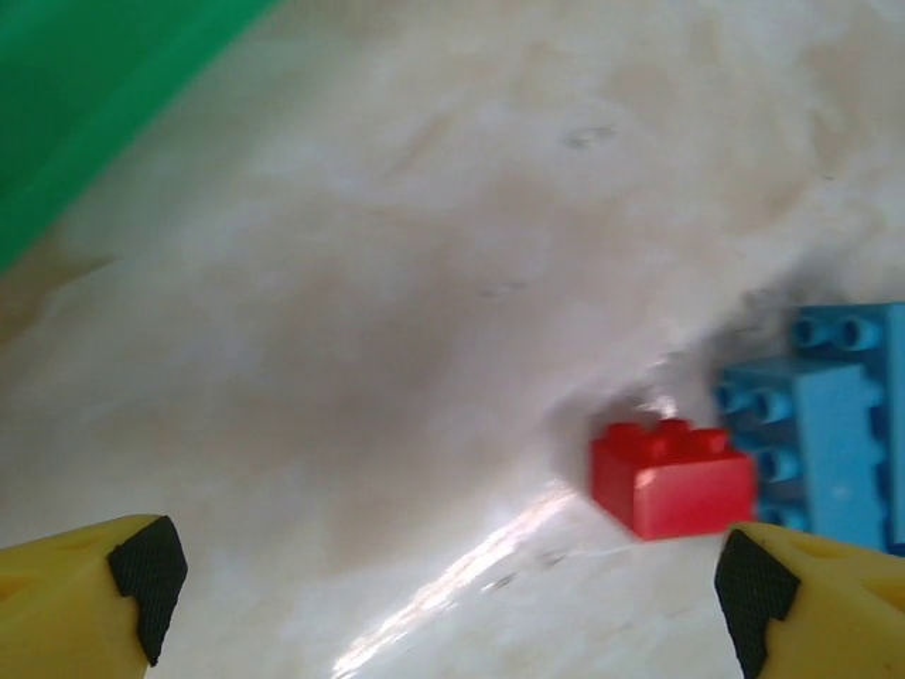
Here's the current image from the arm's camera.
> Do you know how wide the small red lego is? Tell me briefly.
In reality, the small red lego is 4.4 cm wide.
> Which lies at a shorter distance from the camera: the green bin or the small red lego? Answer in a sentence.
Weighing the green bin against the small red lego for camera distance, the nearer is the green bin.
